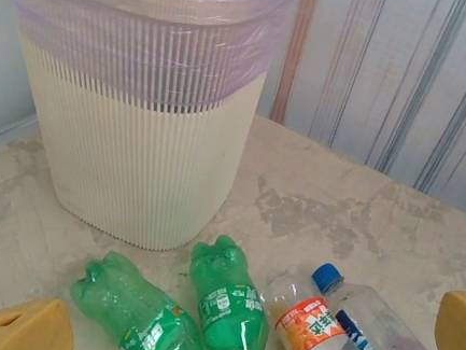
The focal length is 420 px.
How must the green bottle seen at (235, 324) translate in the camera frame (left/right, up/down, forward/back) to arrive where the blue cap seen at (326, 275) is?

9.7 cm to the right; 2.2 cm up; 8.1 cm forward

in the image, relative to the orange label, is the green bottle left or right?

left

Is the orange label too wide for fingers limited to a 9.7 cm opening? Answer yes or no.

no

